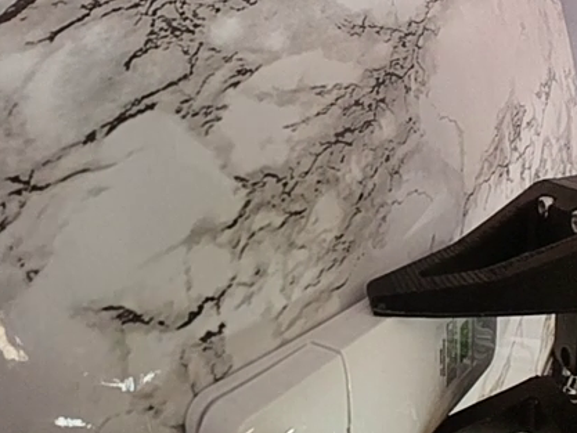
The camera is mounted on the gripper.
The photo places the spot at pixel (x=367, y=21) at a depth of 0.14 m.
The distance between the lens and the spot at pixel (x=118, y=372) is 0.08 m.
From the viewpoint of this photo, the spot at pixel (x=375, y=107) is 0.14 m away.
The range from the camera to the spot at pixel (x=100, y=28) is 0.08 m.
